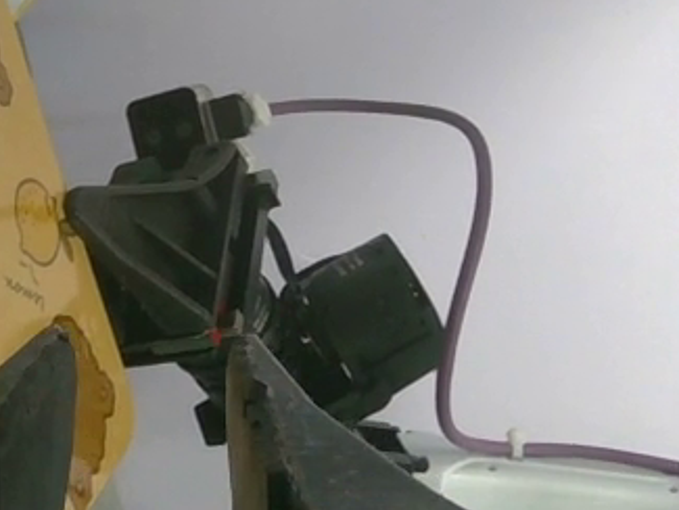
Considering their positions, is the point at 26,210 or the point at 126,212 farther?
the point at 126,212

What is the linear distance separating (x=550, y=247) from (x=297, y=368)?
14.94 inches

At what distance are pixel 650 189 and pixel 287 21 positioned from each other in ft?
1.075

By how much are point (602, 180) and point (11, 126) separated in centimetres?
58.5

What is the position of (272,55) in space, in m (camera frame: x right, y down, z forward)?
(-0.054, -0.154, 0.697)

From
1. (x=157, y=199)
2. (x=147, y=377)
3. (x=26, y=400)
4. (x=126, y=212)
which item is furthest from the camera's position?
(x=147, y=377)

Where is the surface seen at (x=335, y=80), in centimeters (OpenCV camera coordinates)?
(-0.6, -13.6, 70.9)

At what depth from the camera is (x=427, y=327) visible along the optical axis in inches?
17.87

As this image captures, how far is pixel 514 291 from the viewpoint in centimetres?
78.1

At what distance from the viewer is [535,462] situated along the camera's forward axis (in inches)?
19.24

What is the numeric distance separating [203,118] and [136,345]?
137 mm

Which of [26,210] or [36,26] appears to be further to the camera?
[36,26]

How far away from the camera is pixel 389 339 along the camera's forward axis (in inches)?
17.80

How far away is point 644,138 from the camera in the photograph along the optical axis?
771mm

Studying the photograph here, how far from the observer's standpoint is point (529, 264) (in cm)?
77.7

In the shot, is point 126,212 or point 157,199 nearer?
point 126,212

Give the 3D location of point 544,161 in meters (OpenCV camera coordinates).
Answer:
(0.158, -0.075, 0.756)

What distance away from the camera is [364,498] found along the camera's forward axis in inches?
3.24

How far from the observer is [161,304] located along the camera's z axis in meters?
0.344

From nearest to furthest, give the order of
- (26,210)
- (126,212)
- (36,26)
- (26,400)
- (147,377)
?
(26,400)
(26,210)
(126,212)
(36,26)
(147,377)

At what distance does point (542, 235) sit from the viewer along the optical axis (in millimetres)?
772

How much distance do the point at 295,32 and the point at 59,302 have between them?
1.490 ft

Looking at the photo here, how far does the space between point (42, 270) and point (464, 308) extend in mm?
532
